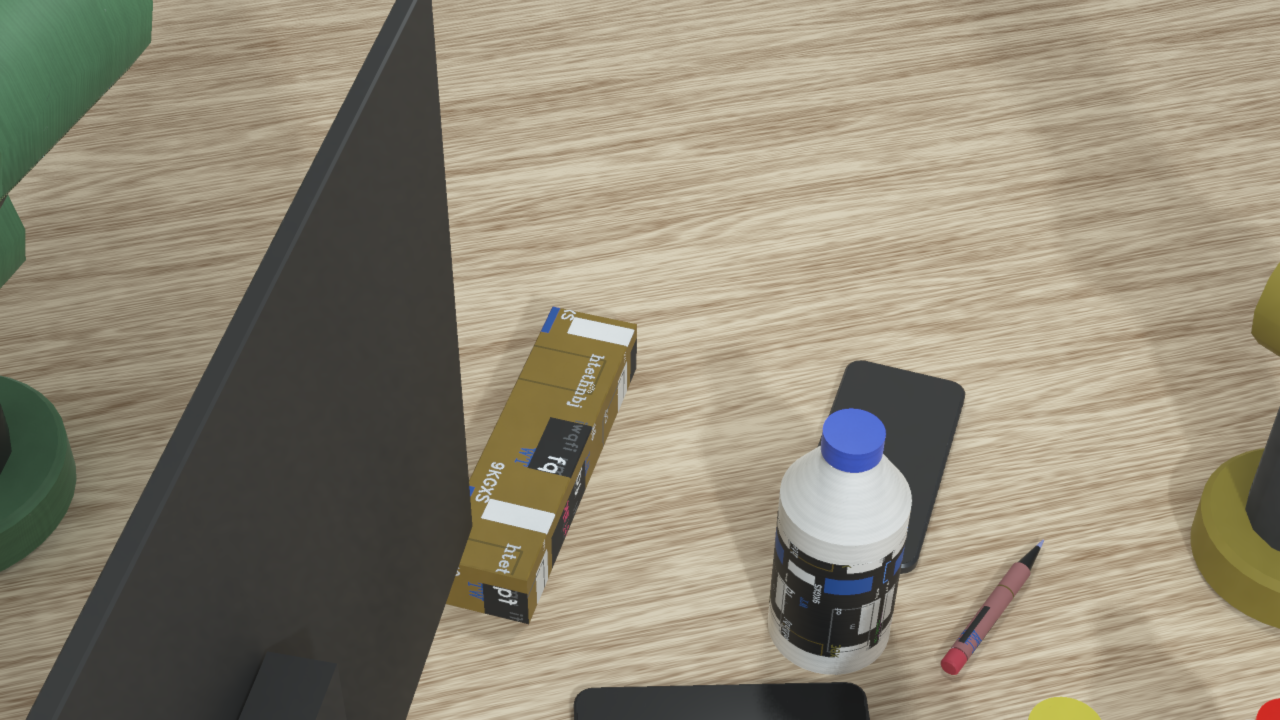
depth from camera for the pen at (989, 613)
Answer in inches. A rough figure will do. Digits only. 40
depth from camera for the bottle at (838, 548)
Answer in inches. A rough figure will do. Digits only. 36
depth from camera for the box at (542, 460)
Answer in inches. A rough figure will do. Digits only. 41
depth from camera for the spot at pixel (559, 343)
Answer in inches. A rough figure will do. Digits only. 44
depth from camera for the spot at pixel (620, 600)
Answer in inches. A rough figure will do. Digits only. 40
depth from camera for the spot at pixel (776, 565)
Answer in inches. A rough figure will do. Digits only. 38
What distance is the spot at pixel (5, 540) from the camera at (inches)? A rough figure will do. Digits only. 40
